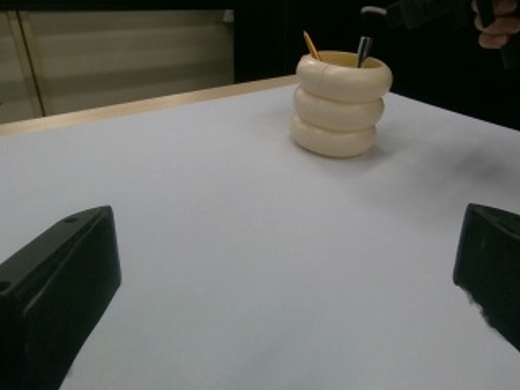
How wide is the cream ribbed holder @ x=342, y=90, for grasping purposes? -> Around 9.7 cm across.
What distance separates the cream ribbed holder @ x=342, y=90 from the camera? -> Roughly 35.3 cm from the viewpoint.
